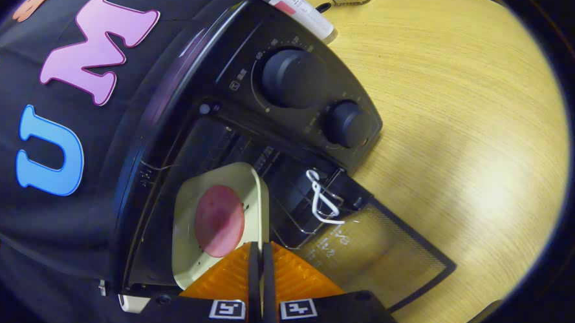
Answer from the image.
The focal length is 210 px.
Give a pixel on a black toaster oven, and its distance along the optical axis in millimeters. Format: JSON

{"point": [202, 106], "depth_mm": 94}

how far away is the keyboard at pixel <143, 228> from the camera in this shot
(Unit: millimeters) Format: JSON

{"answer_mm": null}

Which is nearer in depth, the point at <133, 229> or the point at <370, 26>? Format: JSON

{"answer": "point at <133, 229>"}

